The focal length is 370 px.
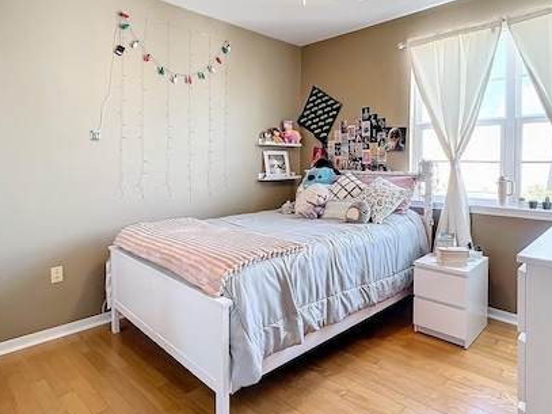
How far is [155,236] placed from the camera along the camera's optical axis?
2.51 metres

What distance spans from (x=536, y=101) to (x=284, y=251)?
88.8 inches

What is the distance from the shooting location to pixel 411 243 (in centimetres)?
287

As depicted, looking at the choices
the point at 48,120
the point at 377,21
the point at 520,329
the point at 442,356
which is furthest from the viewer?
the point at 377,21

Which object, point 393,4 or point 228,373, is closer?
point 228,373

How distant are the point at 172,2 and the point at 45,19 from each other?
0.96m

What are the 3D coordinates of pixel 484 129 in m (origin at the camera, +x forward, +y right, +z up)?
(2.80, 1.77, 0.65)

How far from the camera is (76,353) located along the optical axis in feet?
9.08

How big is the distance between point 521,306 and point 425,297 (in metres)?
1.52

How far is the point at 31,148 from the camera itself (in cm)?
282

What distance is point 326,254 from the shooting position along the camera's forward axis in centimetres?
221

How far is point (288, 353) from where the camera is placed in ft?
6.75

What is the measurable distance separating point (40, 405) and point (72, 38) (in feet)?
7.72

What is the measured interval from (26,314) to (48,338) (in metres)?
0.23

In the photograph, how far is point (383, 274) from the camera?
2582mm

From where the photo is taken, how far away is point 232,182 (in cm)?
387

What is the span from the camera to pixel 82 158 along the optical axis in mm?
3010

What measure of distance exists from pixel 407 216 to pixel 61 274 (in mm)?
2664

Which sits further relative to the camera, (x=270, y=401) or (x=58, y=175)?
(x=58, y=175)

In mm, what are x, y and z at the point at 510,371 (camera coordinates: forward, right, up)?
(2105, 1424, -988)

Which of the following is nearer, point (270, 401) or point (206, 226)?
point (270, 401)

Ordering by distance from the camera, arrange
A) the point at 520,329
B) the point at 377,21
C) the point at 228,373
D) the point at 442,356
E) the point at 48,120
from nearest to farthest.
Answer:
the point at 520,329, the point at 228,373, the point at 442,356, the point at 48,120, the point at 377,21

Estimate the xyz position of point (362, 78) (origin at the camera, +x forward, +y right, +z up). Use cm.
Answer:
(362, 92, 135)
